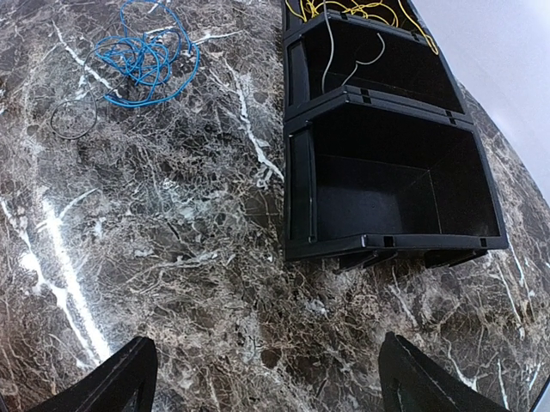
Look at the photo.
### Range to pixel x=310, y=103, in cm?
23 cm.

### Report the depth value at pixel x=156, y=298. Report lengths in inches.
8 in.

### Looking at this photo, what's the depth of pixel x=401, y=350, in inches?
3 in.

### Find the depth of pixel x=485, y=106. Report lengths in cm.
39 cm.

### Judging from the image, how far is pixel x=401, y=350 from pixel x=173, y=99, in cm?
29 cm.

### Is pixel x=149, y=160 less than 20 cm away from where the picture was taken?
No.

